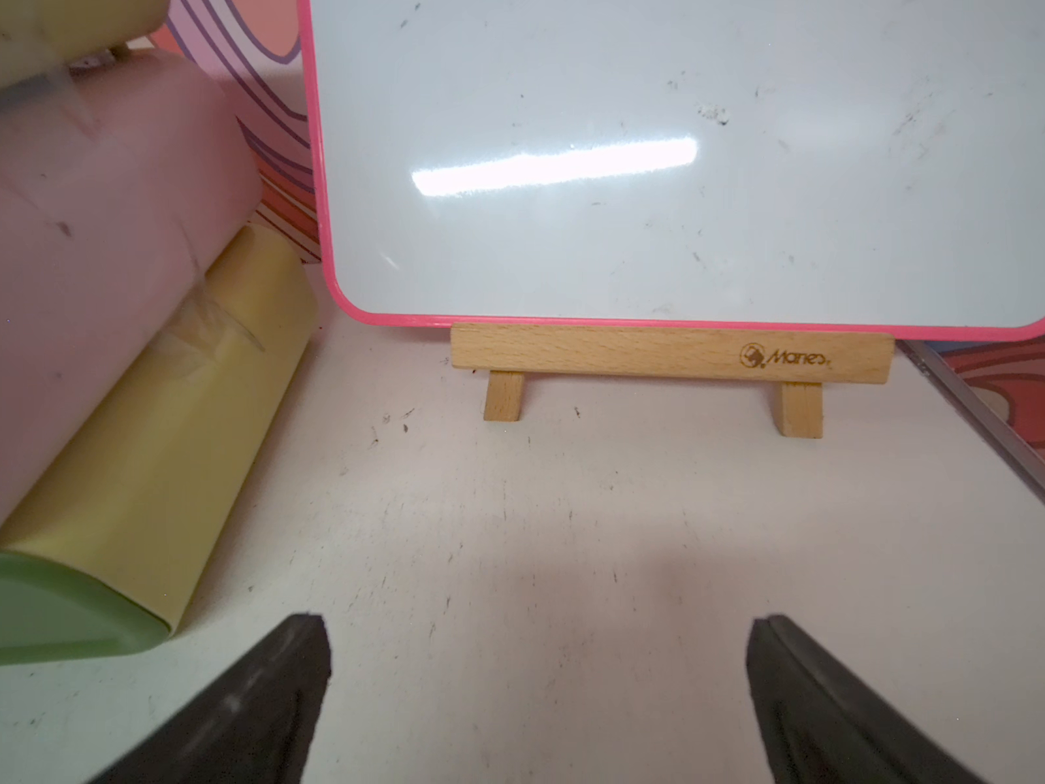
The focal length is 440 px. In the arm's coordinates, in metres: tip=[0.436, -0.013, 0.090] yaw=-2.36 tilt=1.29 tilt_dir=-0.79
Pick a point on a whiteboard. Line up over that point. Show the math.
Whiteboard: pixel (686, 170)
Spot straight below the gripper: (555, 733)
Offset right in the image ≈ 0.062 m
Offset up in the image ≈ 0.176 m
Image right, in the arm's axes = (cos(yaw), sin(yaw)) = (cos(-2.36), sin(-2.36)) = (-0.710, -0.704)
Image up, in the arm's axes = (-sin(yaw), cos(yaw)) = (0.704, -0.710)
Move = offset right × image right + offset up × image up = 0.062 × (-0.710, -0.704) + 0.176 × (0.704, -0.710) = (0.080, -0.169) m
Target = tip + move = (0.436, -0.013) + (0.080, -0.169) = (0.516, -0.182) m
Length of the move = √(0.080² + (-0.169)²) = 0.187 m
Already lined up (within 0.02 m)? 0.187 ≥ 0.02, so no
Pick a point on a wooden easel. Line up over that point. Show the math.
Wooden easel: pixel (672, 353)
Spot straight below the gripper: (555, 733)
Offset right in the image ≈ 0.057 m
Offset up in the image ≈ 0.130 m
Image right, in the arm's axes = (cos(yaw), sin(yaw)) = (cos(-2.36), sin(-2.36)) = (-0.710, -0.704)
Image up, in the arm's axes = (-sin(yaw), cos(yaw)) = (0.704, -0.710)
Move = offset right × image right + offset up × image up = 0.057 × (-0.710, -0.704) + 0.130 × (0.704, -0.710) = (0.051, -0.132) m
Target = tip + move = (0.436, -0.013) + (0.051, -0.132) = (0.487, -0.145) m
Length of the move = √(0.051² + (-0.132)²) = 0.142 m
Already lined up (within 0.02 m)? 0.142 ≥ 0.02, so no
